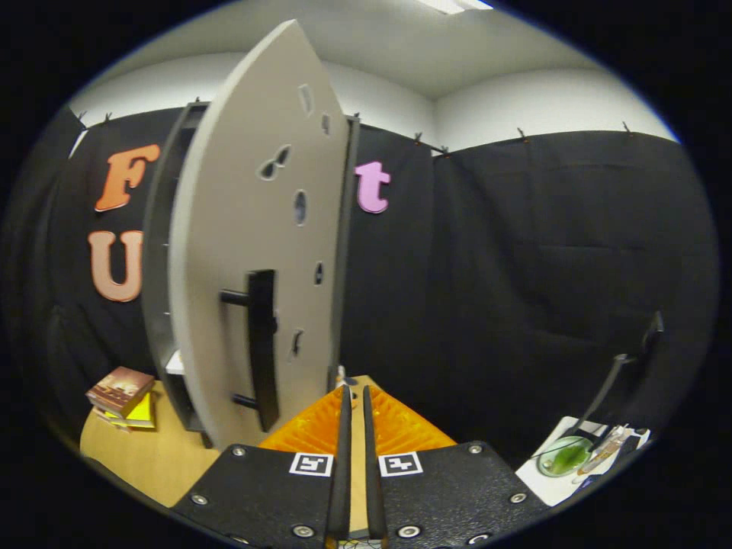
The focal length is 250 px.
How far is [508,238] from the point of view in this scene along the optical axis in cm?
92.1

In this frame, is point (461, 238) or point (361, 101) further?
point (361, 101)

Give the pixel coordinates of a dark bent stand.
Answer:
(615,381)

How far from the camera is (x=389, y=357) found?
120.0 centimetres

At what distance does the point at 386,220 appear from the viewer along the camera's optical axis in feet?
3.809

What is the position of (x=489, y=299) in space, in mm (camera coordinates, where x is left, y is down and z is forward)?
(-527, 116, 975)

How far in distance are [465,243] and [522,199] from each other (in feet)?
1.211

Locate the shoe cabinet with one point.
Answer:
[169, 252]

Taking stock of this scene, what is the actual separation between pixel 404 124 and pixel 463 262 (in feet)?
5.237

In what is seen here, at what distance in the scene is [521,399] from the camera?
0.746 metres

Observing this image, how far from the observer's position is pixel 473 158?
1.088 metres

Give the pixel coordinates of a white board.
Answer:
(550,480)

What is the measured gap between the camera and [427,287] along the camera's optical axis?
4.208 ft

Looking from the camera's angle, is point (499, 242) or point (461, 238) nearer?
point (499, 242)

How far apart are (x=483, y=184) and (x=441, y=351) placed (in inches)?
37.46

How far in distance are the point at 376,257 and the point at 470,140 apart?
1547 mm

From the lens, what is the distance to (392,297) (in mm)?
1193

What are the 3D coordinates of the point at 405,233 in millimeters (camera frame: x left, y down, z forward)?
(-194, -232, 1210)

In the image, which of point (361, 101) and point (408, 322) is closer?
point (408, 322)

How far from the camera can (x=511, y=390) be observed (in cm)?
80.0
